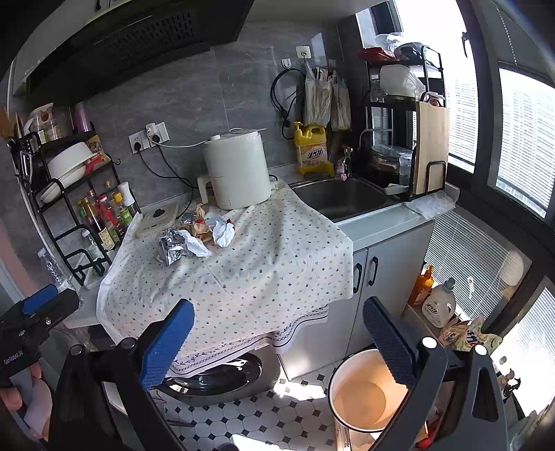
1. Point (369, 83) closer than 11 in to the lens? Reply YES or NO.
NO
2. From this vantage point, how far off is point (218, 249), in inches? A rough figure will do.
22
3. Does the camera see point (279, 275) at a greater distance than point (439, 309)? Reply YES or NO.
NO
4. Depth reading at the white bin located at (361, 392), in inches? A rough figure will do.
21
